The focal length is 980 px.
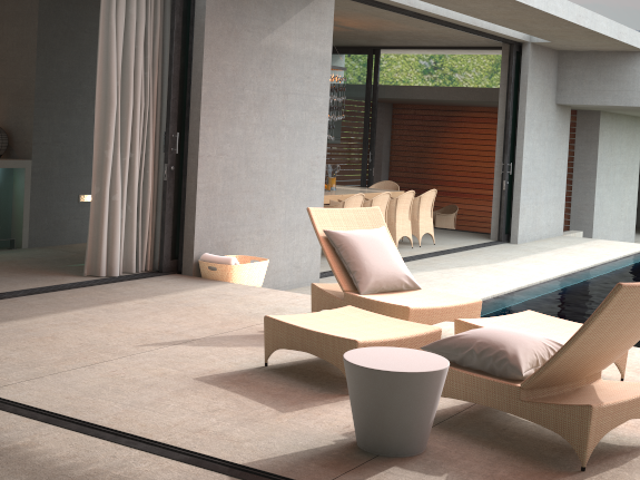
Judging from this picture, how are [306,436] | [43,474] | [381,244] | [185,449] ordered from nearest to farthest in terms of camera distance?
1. [43,474]
2. [185,449]
3. [306,436]
4. [381,244]

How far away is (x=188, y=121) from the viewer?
29.2 ft

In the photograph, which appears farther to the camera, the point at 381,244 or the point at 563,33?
the point at 563,33

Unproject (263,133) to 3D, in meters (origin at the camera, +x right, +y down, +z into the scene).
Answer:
(-0.56, -1.06, 9.65)

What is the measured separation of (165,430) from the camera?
4.53 m

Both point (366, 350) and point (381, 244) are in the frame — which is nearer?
point (366, 350)

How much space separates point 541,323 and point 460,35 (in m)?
9.76

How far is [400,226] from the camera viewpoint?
14.0m

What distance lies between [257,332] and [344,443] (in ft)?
7.64

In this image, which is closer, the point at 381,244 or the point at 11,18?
the point at 381,244

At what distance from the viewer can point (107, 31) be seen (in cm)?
832

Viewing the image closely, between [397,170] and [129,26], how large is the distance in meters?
14.0

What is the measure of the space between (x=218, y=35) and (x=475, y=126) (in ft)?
42.2

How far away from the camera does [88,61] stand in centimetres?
1048

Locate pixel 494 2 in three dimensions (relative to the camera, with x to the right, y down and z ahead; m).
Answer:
(2.03, -2.76, 11.26)

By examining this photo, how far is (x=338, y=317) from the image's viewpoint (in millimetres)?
5950

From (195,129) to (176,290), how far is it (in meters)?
1.55

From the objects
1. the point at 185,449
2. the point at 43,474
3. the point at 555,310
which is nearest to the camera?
the point at 43,474

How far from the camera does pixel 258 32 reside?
941cm

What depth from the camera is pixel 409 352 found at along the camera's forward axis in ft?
15.0

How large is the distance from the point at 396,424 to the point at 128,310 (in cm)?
345

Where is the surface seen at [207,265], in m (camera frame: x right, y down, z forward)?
(-1.01, 0.22, 8.85)

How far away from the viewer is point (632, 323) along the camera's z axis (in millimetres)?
4441
